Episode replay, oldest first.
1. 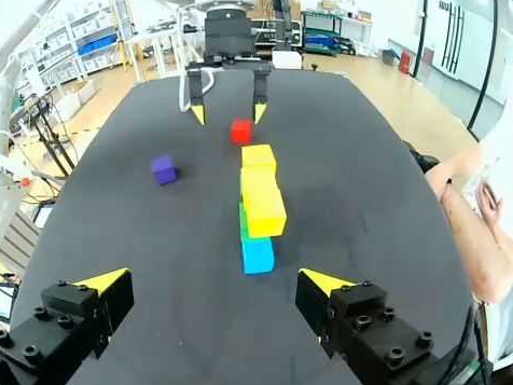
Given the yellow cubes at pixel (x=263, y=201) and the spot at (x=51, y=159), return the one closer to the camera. the yellow cubes at pixel (x=263, y=201)
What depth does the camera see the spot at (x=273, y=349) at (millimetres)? 184mm
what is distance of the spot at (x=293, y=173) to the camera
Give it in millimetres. 340mm
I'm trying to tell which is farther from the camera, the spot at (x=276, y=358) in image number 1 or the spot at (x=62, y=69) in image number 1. the spot at (x=62, y=69) in image number 1
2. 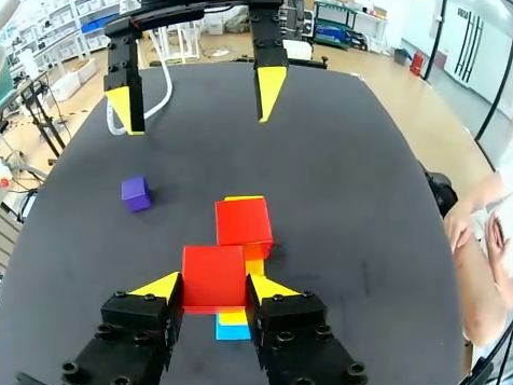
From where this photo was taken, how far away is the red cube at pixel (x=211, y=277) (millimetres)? 94mm
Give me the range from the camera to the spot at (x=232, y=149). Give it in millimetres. 331mm
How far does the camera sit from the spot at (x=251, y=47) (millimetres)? 2716mm
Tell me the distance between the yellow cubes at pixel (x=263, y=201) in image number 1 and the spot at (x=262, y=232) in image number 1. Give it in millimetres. 26mm
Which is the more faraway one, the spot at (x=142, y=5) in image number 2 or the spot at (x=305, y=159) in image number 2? the spot at (x=305, y=159) in image number 2
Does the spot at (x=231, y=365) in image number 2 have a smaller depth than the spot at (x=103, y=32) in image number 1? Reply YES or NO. YES
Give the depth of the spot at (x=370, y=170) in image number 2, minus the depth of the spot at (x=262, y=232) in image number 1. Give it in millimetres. 135mm
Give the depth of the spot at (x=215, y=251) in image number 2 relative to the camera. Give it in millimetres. 103mm
